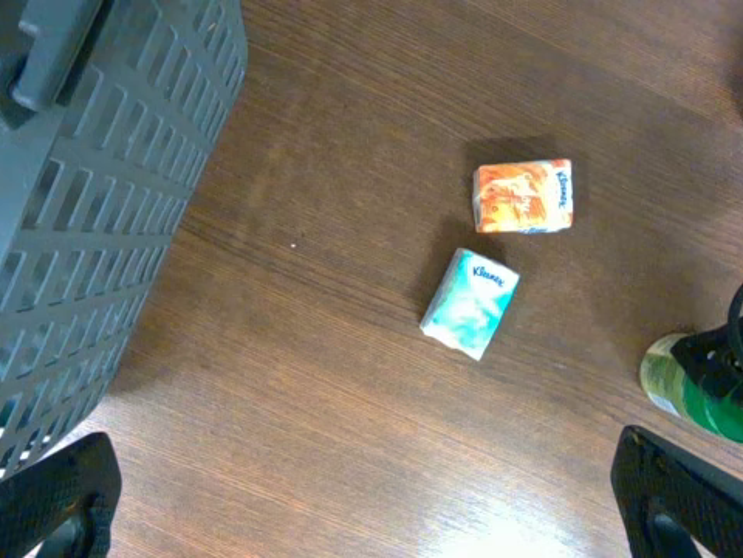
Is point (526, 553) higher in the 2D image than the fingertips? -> no
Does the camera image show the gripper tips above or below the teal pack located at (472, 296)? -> below
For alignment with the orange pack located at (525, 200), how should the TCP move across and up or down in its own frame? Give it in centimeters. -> right 12.2, down 4.5
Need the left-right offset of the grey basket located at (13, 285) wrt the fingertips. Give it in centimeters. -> left 13.9
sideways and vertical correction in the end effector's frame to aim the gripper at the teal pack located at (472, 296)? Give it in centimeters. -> right 8.0, down 11.2
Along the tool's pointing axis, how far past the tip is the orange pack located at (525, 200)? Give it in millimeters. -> 313
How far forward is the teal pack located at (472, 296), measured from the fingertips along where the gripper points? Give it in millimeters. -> 276
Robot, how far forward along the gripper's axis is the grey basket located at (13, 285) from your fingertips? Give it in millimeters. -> 103
